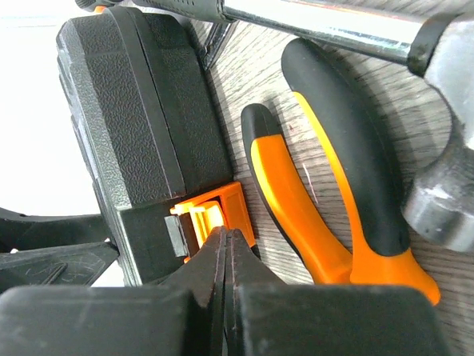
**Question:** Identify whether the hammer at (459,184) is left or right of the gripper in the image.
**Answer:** I'd say right.

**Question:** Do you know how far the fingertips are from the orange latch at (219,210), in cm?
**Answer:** Something like 1.1 cm.

